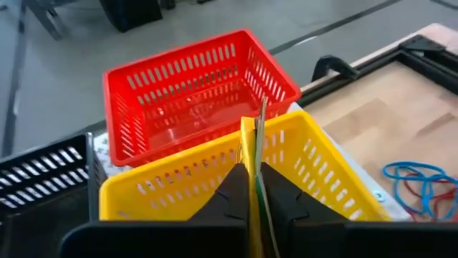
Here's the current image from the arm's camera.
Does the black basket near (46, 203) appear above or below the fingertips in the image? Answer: below
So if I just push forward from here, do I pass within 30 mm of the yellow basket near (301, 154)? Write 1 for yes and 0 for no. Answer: 0
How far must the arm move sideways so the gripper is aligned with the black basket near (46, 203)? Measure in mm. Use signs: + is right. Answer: -191
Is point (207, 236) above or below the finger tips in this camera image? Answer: below
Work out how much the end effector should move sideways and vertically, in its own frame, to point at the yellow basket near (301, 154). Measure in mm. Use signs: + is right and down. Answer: [49, 29]
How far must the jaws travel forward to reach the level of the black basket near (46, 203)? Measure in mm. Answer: 89
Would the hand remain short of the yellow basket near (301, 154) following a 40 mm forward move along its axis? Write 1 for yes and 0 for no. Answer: 1
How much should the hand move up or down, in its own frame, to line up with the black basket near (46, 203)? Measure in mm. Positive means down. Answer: 88
